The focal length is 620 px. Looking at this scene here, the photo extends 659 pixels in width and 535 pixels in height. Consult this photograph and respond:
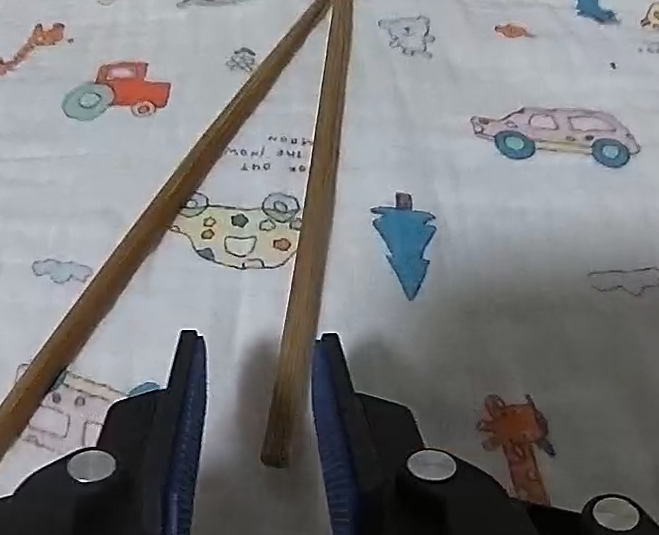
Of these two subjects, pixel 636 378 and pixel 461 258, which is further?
pixel 461 258

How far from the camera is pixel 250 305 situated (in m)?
0.163

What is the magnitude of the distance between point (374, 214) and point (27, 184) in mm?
122

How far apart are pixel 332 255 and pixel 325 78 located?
0.074 metres

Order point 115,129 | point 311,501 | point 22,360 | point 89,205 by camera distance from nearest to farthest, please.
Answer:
point 311,501
point 22,360
point 89,205
point 115,129

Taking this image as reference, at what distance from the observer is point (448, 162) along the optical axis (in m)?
0.186

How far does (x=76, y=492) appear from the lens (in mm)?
73

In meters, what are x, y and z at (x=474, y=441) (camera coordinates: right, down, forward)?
(0.034, 0.041, 0.137)

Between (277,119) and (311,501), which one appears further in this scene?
(277,119)

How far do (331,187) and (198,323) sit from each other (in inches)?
2.22

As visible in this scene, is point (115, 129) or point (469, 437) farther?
point (115, 129)

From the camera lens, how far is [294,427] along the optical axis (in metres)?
0.142

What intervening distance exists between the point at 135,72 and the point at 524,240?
6.35 inches

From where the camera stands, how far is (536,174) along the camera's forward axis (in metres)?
0.181

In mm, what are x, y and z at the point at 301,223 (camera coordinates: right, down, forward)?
(-8, -13, 176)

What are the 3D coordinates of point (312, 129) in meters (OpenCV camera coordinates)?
(-0.005, -0.045, 0.198)

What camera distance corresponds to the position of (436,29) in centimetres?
22.6

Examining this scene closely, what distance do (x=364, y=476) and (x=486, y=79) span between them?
164 millimetres

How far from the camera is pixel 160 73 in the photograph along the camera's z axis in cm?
22.7

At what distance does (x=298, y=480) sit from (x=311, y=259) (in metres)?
0.061

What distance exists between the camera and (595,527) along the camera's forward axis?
0.236 feet

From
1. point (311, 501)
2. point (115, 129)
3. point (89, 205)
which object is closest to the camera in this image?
point (311, 501)

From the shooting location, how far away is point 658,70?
0.669 ft
